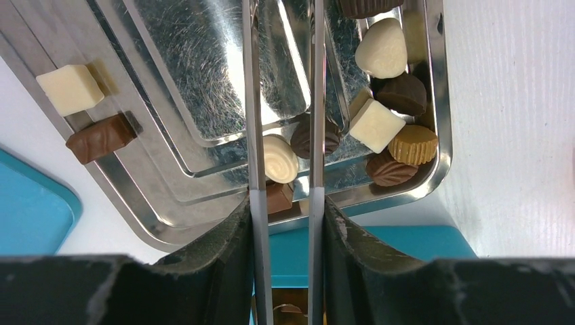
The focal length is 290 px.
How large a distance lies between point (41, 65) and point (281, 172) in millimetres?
172

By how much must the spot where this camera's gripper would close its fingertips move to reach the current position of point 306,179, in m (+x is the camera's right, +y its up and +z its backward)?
(0.013, 0.006, -0.080)

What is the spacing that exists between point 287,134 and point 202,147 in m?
0.065

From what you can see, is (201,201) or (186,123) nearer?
(186,123)

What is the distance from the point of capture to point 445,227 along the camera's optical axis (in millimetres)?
246

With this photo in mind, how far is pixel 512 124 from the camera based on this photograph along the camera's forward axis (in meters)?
0.203

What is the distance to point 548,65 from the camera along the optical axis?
18.4 centimetres

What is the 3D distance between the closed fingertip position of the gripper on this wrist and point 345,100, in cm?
8.6

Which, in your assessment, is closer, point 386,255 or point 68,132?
point 386,255

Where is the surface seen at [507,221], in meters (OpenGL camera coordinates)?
(0.181, -0.048, -0.244)

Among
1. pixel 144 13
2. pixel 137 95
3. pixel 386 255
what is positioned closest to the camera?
pixel 386 255

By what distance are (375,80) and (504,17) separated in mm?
81

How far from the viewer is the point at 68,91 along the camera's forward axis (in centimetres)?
18.3

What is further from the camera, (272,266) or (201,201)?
(201,201)

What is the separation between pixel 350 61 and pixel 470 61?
0.076 m

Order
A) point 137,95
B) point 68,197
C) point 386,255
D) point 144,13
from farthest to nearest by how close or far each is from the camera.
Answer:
point 68,197 > point 137,95 > point 144,13 > point 386,255

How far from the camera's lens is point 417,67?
0.179m

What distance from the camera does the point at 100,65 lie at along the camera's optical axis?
0.191 meters

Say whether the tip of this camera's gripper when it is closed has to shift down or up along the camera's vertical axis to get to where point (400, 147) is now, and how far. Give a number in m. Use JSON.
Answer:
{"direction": "up", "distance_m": 0.029}

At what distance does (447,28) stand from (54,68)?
0.251 m

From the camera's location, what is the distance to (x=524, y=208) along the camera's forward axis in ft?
0.778

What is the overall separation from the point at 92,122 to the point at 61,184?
7.4 centimetres

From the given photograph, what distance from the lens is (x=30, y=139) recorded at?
0.220 m

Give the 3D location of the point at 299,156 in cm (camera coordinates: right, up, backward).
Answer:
(0.5, 0.5, -20.5)

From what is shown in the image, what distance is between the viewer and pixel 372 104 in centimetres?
18.0

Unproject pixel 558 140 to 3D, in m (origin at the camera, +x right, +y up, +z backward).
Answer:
(0.191, 0.017, -0.208)

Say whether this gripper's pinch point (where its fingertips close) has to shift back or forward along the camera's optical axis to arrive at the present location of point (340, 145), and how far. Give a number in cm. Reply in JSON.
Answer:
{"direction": "forward", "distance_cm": 6.5}
